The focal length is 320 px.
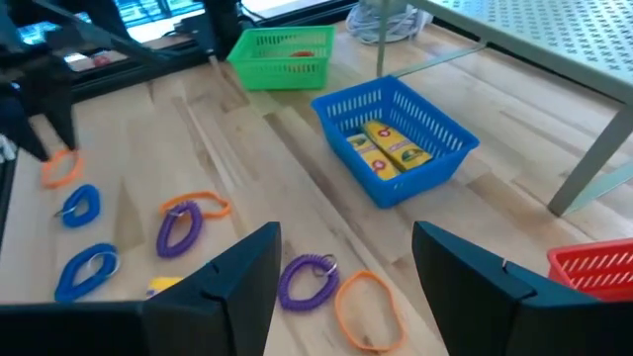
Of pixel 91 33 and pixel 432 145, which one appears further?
pixel 432 145

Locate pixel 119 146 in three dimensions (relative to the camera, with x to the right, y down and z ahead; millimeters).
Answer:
(-276, -41, 431)

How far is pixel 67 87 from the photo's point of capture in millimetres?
315

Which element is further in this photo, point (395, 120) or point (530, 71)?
point (530, 71)

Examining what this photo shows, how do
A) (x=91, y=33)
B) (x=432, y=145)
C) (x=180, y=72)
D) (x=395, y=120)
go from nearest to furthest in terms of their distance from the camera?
(x=91, y=33) → (x=432, y=145) → (x=395, y=120) → (x=180, y=72)

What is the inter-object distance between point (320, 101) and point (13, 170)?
0.409 meters

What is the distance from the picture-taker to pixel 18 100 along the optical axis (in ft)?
1.015

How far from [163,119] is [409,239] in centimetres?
38.7

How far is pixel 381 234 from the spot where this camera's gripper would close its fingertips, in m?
0.206

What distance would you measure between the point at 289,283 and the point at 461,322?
8.54 inches

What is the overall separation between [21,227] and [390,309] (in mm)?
395

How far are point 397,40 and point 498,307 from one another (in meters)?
0.604

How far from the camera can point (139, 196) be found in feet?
1.197

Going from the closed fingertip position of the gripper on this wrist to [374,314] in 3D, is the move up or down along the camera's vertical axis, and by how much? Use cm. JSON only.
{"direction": "down", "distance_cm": 9.1}

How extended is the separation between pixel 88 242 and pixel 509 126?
50.0cm

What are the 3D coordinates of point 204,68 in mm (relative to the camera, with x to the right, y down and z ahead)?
(-213, -195, 572)

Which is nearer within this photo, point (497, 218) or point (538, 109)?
point (497, 218)

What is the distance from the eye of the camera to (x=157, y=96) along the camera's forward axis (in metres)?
0.518

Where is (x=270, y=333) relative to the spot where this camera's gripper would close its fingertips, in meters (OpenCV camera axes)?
(-0.052, 0.104, 0.142)

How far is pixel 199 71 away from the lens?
0.565 m

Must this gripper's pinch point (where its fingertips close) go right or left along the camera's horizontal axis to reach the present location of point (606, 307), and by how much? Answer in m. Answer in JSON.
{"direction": "right", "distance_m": 0.028}

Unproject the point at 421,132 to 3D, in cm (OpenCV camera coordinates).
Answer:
(11.3, -5.2, 36.9)

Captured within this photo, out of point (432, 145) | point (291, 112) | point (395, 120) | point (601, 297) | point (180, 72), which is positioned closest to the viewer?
point (601, 297)

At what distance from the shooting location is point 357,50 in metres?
0.576

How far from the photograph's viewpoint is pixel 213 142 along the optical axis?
0.424m

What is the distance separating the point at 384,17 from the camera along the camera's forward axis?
16.90 inches

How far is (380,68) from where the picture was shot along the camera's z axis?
18.87 inches
